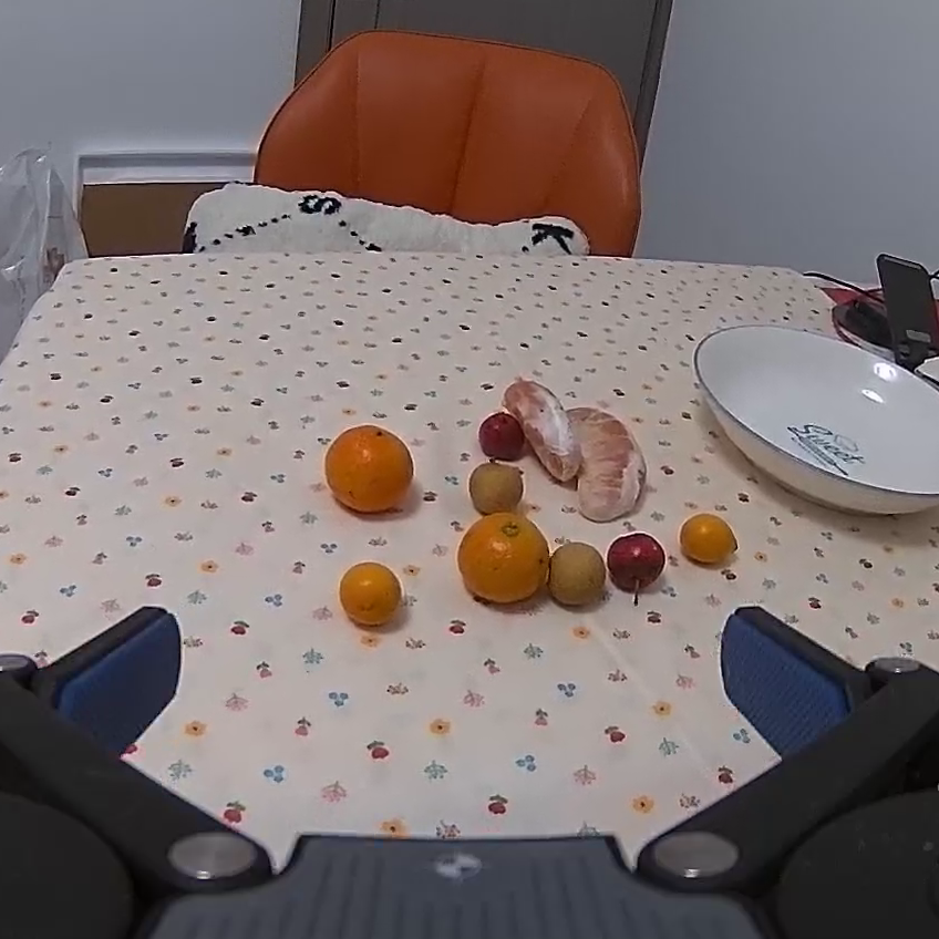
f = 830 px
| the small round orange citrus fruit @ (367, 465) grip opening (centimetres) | 4.1 |
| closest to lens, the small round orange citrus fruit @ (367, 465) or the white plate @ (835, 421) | small round orange citrus fruit |
